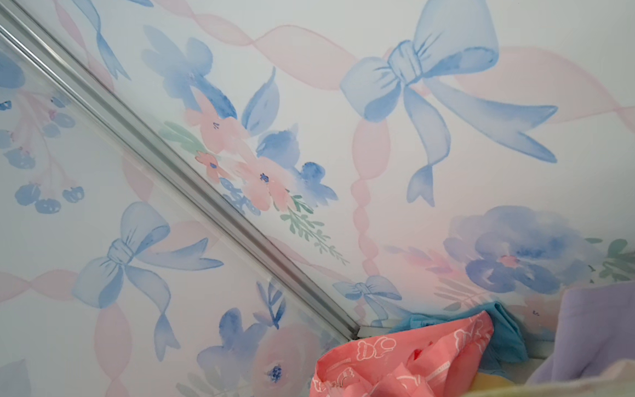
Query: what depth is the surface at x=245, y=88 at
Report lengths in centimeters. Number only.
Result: 41.5
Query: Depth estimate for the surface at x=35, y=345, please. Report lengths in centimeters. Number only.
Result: 46.6
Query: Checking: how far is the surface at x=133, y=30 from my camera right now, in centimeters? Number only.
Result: 44.3
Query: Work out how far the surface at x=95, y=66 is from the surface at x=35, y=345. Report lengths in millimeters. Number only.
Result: 322
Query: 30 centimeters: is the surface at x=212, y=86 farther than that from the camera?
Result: yes
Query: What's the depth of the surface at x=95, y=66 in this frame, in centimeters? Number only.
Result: 52.2
